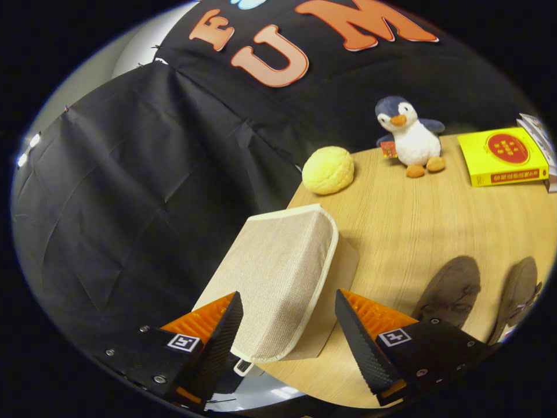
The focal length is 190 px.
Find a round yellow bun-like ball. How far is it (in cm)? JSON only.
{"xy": [329, 166], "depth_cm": 50.4}
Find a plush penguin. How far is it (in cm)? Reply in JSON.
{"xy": [416, 141], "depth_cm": 34.2}
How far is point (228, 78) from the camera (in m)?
0.636
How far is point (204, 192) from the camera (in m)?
0.780
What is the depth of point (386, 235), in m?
0.360
